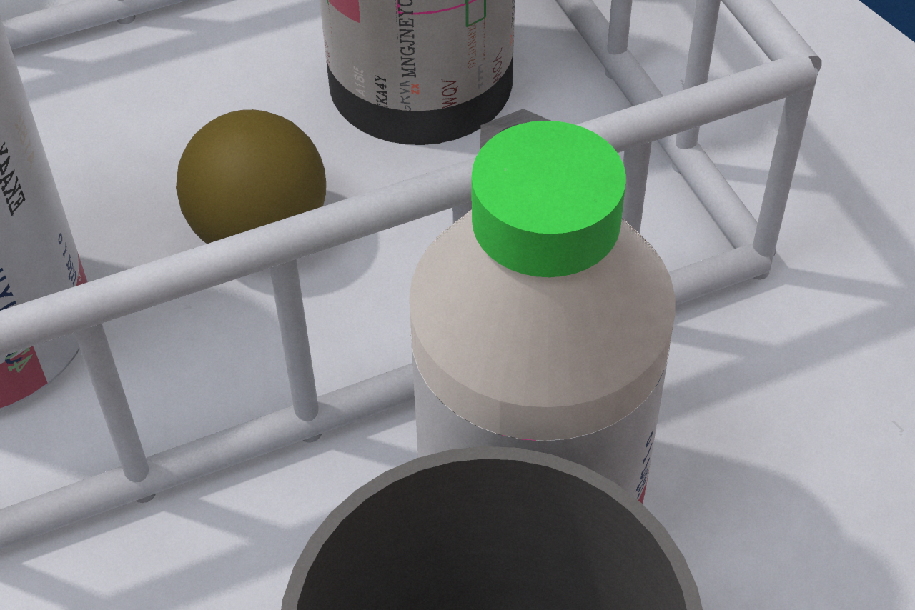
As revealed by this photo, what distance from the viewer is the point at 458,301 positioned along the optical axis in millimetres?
305

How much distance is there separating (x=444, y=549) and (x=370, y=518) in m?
0.032

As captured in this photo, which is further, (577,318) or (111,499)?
(111,499)

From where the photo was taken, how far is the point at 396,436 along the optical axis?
1.320ft

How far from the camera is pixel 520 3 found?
510mm

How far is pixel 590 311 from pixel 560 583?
0.240 feet

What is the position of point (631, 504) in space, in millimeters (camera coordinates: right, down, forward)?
(34, 40, 296)

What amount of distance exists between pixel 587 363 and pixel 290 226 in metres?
0.079

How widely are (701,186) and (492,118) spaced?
7.3 centimetres

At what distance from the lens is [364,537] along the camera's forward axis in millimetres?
307

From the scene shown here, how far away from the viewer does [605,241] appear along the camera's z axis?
11.44 inches

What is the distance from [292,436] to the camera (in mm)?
393

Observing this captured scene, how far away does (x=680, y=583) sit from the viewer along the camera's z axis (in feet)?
0.935

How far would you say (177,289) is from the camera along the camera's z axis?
332 mm

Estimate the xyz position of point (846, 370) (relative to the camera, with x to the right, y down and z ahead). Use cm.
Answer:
(10.8, 1.8, 41.4)

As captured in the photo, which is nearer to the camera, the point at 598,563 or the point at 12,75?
the point at 598,563

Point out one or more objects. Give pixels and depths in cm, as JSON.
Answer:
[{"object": "ball", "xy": [247, 174], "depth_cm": 40.9}]
